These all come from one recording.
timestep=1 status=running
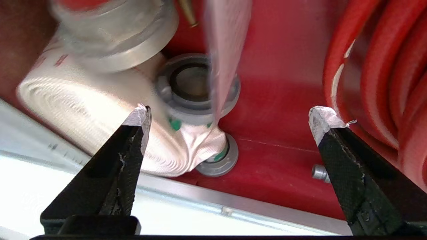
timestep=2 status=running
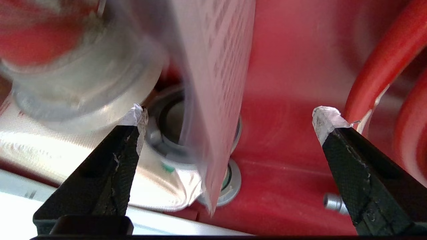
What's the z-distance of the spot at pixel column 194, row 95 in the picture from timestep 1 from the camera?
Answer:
251 mm
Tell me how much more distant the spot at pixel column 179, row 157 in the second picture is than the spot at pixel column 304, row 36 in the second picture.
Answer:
27 mm
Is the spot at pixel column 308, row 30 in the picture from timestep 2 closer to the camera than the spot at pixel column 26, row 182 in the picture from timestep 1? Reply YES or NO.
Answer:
YES
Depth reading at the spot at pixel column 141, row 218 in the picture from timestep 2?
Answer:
372 mm
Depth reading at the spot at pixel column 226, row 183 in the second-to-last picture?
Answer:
447 mm
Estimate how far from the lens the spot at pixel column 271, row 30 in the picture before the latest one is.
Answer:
238 mm
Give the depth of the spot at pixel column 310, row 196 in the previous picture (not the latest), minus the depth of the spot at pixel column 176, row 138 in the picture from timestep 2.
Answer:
200 mm
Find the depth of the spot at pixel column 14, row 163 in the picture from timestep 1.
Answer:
561 mm
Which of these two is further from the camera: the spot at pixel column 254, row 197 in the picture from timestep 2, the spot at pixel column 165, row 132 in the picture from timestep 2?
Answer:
the spot at pixel column 254, row 197 in the picture from timestep 2
